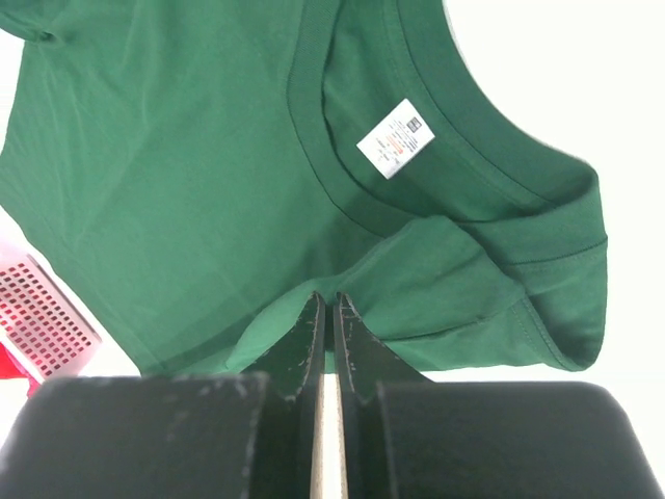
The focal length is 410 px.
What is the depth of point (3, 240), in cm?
61.2
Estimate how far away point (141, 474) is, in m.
0.029
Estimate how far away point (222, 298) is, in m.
0.398
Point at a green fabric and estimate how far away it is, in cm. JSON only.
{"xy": [185, 174], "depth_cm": 33.1}
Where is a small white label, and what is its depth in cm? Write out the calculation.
Position in the image: (402, 132)
Opposite edges: (372, 162), (421, 117)
Apparent size = sqrt((421 - 372)**2 + (162 - 117)**2) = 67 px
Physical size ~ 3.3 cm
Distance = focal length * physical size / apparent size = 410 * 3.3 / 67 = 20.2 cm
